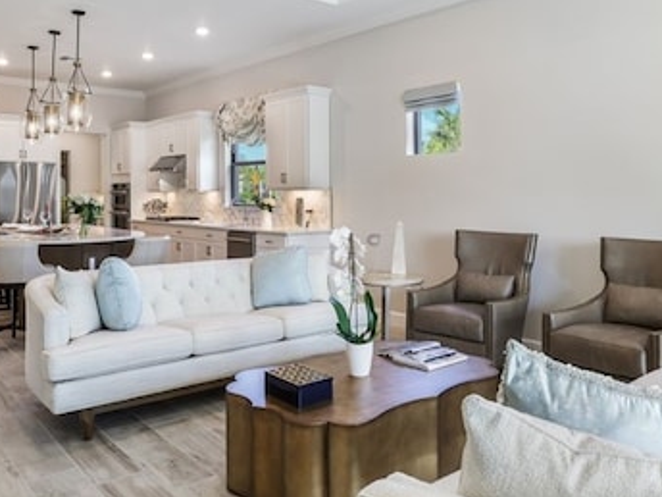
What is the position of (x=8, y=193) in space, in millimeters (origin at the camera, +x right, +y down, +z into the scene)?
(-4734, -825, 9026)

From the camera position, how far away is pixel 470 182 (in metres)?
5.27

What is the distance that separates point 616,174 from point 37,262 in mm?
4750

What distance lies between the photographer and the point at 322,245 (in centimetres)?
666

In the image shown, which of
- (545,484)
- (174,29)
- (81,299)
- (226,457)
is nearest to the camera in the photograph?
(545,484)

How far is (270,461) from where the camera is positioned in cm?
258

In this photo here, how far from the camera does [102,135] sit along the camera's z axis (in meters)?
10.2

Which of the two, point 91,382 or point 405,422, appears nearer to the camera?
point 405,422

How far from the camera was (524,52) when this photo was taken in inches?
187

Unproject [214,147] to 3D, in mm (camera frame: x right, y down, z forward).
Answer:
(-1637, -1437, 8548)

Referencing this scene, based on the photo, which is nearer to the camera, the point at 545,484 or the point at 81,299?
the point at 545,484

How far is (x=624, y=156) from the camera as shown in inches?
167

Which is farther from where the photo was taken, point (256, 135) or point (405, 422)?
point (256, 135)

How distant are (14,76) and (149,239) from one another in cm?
486

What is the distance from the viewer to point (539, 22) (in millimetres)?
4638

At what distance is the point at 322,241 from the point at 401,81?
193 cm

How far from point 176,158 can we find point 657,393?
8174 mm

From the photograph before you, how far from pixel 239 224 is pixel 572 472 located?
730 cm

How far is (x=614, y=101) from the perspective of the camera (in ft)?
14.0

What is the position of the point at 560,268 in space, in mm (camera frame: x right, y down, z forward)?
(1773, 147, 4687)

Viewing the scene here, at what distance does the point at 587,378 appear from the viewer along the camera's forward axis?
141 centimetres

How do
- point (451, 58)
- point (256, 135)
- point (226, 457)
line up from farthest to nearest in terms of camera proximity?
1. point (256, 135)
2. point (451, 58)
3. point (226, 457)

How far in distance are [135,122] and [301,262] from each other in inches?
246
